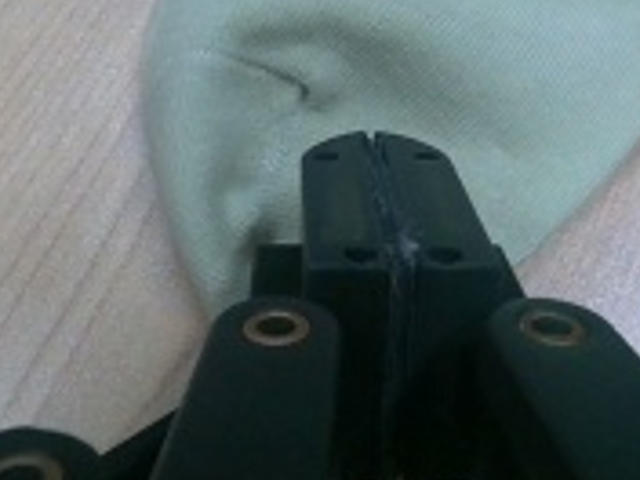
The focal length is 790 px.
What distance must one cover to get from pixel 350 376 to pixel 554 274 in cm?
4.3

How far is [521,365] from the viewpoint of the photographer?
6.8cm

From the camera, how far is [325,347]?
0.229ft

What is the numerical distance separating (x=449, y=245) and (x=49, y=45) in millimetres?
81

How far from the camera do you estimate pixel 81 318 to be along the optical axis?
0.361 feet

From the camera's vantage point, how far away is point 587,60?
0.11 meters

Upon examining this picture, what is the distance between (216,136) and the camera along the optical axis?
9.9 cm

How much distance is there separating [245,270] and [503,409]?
0.123 ft

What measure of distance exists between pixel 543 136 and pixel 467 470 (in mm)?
45

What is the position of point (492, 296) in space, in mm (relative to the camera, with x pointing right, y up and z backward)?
(17, -5, -78)

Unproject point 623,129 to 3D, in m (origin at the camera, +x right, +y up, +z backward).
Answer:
(0.043, 0.016, -0.112)

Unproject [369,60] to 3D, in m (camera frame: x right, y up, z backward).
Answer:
(0.007, 0.024, -0.106)

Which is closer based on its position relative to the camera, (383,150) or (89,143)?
(383,150)

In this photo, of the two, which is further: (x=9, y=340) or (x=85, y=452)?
(x=9, y=340)

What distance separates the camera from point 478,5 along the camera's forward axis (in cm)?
11.2

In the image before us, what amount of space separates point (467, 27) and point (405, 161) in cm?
2.6

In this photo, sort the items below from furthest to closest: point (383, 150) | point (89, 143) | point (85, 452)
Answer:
point (89, 143) > point (383, 150) > point (85, 452)

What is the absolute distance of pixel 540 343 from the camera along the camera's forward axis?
71 millimetres

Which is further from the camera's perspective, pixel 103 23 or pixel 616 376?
pixel 103 23

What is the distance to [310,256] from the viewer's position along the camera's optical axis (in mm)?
79

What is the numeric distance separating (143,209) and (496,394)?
2.40 inches

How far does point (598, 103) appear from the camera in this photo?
0.11 m

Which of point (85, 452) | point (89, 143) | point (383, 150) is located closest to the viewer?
point (85, 452)
